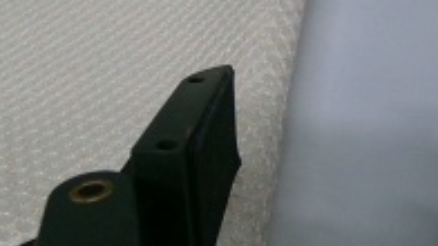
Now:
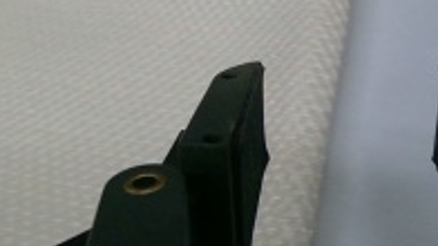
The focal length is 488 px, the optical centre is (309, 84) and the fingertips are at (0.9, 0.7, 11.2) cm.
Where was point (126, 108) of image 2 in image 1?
[66, 63]
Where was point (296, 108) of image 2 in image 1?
[253, 53]
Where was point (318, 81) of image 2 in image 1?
[279, 25]
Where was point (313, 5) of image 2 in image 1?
out of view
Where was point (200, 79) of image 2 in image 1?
[149, 30]
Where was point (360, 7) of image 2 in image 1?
out of view
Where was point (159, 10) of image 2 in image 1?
out of view
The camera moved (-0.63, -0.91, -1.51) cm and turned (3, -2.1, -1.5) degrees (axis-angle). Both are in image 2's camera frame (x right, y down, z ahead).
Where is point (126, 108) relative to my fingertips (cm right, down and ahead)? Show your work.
In image 1: (66, 63)
Lens distortion: small
Corrected for the turn = (66, 63) rotated by (-3, 2.1, 1.5) degrees = (88, 83)
Shift in x = 88 - 126 = -38 px
Pixels from centre = 88 - 309 = -221 px
Depth = (focal length * move right - pixels from centre * move ahead) / shift = (488 * (-0.63) - (-221) * (-1.51)) / (-38) = (-307.44 - 333.71) / (-38) = -641.15 / (-38) = 16.9 cm
Right of the camera = (x - centre x) * depth / focal length = (126 - 309) * 16.9 / 488 = -6.3 cm
Down from the camera = (y - centre y) * depth / focal length = (108 - 84) * 16.9 / 488 = 0.8 cm
From the fingertips = (right, down, depth) - fingertips = (-6.3, 0.8, 16.9) - (0.9, 0.7, 11.2) = (-7.2, 0.1, 5.7) cm
Would the fingertips close on that exact spot? no
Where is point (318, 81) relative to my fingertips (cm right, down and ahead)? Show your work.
In image 1: (279, 25)
Lens distortion: small
Corrected for the turn = (279, 25) rotated by (-3, 2.1, 1.5) degrees = (298, 50)
Shift in y = 50 - 81 = -31 px
Pixels from centre = 50 - 84 = -34 px
Depth = (focal length * move down - pixels from centre * move ahead) / shift = (488 * (-0.91) - (-34) * (-1.51)) / (-31) = (-444.08 - 51.34) / (-31) = -495.42 / (-31) = 16.0 cm
Right of the camera = (x - centre x) * depth / focal length = (318 - 309) * 16.0 / 488 = 0.3 cm
Down from the camera = (y - centre y) * depth / focal length = (81 - 84) * 16.0 / 488 = -0.1 cm
From the fingertips = (right, down, depth) - fingertips = (0.3, -0.1, 16.0) - (0.9, 0.7, 11.2) = (-0.6, -0.8, 4.8) cm
Would the fingertips close on that exact spot? no
